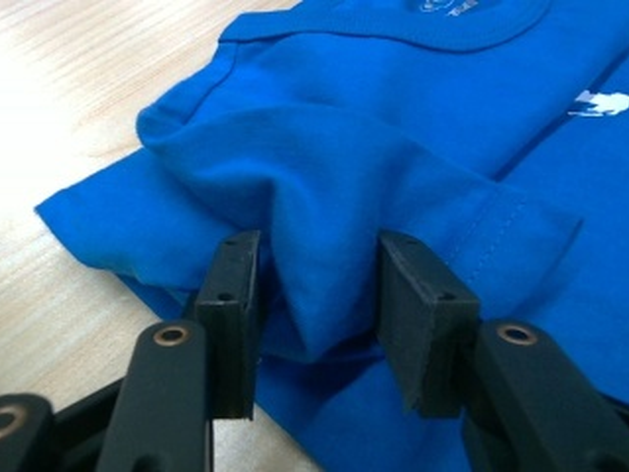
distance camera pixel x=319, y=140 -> About 100 mm
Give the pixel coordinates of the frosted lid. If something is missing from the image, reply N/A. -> N/A
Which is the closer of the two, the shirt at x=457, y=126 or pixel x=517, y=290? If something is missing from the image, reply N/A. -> Pixel x=517, y=290
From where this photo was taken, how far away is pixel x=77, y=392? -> About 104 mm
